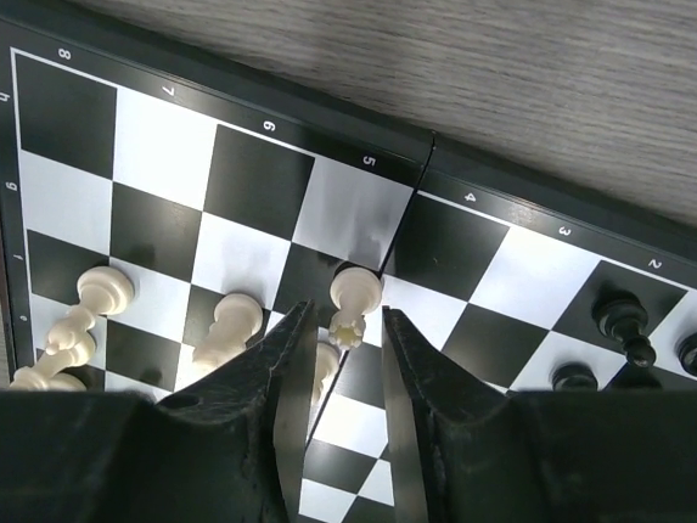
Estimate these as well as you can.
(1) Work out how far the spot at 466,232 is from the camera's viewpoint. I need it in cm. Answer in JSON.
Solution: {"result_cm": 15.2}
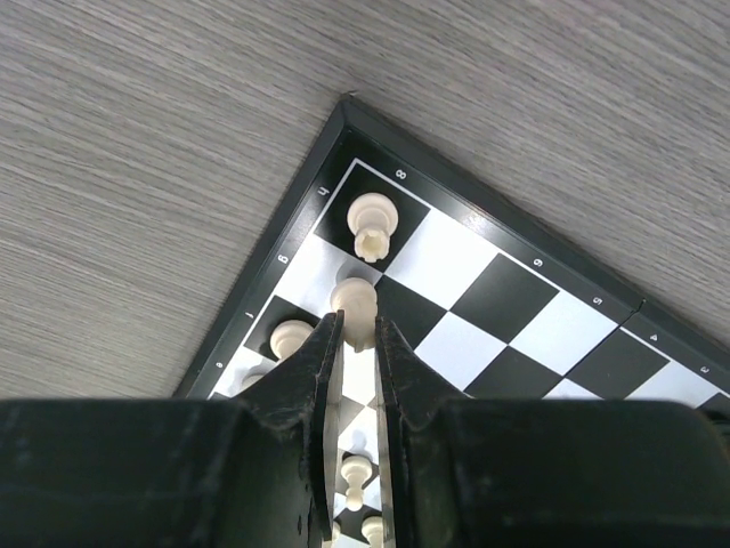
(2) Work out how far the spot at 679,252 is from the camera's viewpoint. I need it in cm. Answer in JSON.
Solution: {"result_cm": 18.4}
